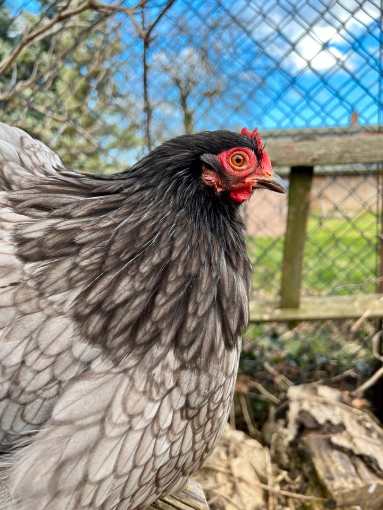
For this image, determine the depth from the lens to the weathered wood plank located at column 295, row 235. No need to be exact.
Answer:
About 1.8 m.
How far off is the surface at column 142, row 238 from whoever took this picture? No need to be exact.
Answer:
About 1.2 m.
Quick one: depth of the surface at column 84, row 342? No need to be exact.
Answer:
About 1.2 m.
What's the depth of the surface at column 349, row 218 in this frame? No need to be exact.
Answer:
About 2.1 m.
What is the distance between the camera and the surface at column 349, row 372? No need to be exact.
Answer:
About 2.0 m.
